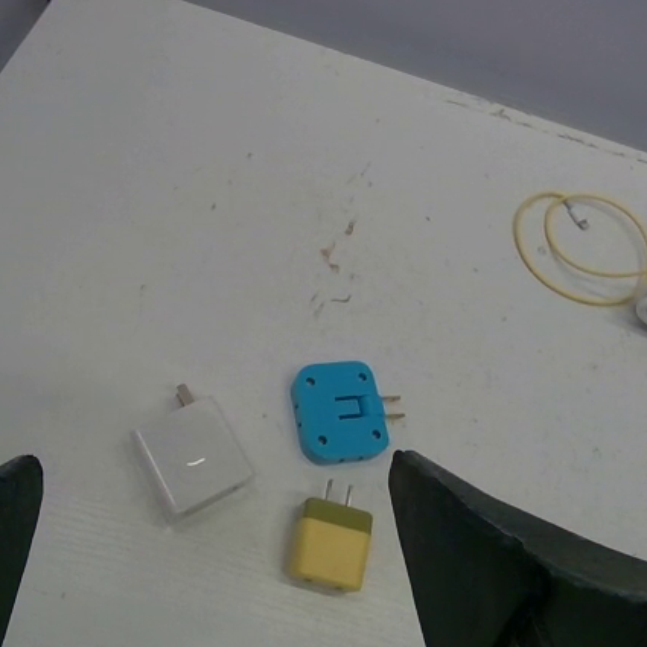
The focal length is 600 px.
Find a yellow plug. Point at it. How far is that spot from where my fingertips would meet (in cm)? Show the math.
Where the fingertips would meet: at (217, 462), depth ≈ 14.8 cm
Yellow plug: at (334, 533), depth ≈ 33.3 cm
Ahead = object depth - fingertip depth = 33.3 - 14.8 = 18.5 cm
Right of the fingertips ≈ 5.5 cm
Down from the fingertips ≈ 7.1 cm
Straight-line distance = √(ahead² + right² + down²) = √(18.5² + 5.5² + 7.1²) = 20.6 cm
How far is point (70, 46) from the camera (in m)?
0.505
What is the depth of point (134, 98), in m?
0.490
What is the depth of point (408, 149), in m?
0.509
